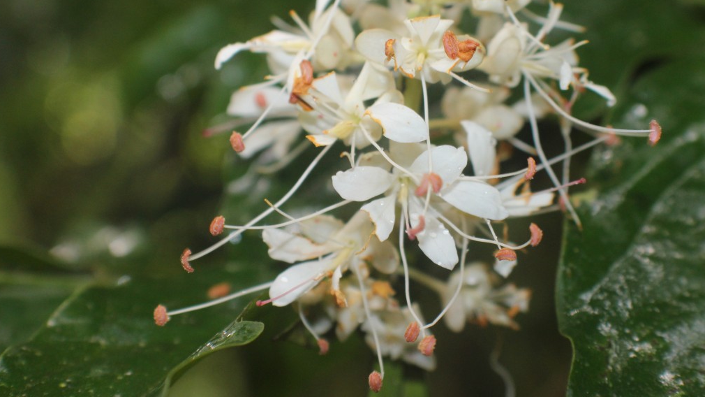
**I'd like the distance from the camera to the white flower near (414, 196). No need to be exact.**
approx. 0.13 meters

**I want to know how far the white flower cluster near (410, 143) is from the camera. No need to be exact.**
approx. 0.13 meters

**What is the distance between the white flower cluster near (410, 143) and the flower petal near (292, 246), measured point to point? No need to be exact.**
approx. 0.02 meters

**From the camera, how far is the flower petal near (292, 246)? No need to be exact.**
approx. 0.13 meters

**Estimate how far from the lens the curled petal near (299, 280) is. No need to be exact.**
approx. 0.12 meters

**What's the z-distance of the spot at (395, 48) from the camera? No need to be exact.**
approx. 0.12 meters

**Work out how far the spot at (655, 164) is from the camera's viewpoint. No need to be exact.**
approx. 0.14 meters

